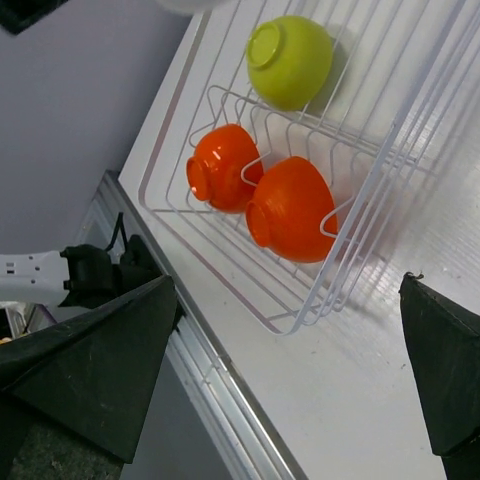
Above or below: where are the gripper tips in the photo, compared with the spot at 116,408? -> above
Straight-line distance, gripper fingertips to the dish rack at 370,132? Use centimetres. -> roughly 32.9 cm
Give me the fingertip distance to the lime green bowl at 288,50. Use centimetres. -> roughly 36.0 cm
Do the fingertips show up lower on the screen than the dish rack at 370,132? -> yes
